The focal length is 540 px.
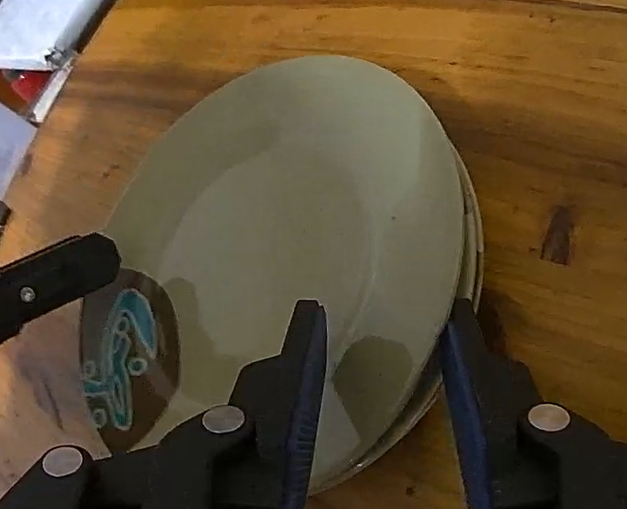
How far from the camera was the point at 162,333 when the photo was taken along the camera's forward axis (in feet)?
0.587

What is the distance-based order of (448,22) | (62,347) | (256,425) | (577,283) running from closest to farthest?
(256,425), (577,283), (448,22), (62,347)

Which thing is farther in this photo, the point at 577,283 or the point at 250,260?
the point at 250,260

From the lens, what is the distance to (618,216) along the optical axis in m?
0.140

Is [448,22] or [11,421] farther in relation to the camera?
[11,421]

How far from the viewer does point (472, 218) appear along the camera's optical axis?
13.7 cm

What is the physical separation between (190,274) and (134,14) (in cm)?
23.4

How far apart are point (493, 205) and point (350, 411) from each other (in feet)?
0.264

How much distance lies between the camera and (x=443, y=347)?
114 millimetres

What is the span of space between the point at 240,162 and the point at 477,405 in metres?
0.128

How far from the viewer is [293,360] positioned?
0.100 m

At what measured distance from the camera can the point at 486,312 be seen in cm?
15.2

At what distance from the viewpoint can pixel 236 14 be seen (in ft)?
0.864

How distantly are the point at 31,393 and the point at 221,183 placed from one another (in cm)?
16.4

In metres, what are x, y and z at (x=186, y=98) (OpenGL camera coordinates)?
(-0.066, 0.077, -0.258)

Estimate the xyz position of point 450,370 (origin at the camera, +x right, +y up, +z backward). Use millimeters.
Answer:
(27, -24, -105)

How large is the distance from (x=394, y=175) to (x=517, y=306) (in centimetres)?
5.3

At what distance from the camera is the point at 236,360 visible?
16.0cm

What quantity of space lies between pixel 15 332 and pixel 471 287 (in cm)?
13.5

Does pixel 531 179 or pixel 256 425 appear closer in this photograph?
pixel 256 425

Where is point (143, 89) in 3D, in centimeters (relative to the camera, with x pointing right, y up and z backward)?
(-9.8, 9.0, -28.2)

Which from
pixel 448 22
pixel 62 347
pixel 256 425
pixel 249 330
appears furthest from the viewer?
pixel 62 347

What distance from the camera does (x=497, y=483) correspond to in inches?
2.74
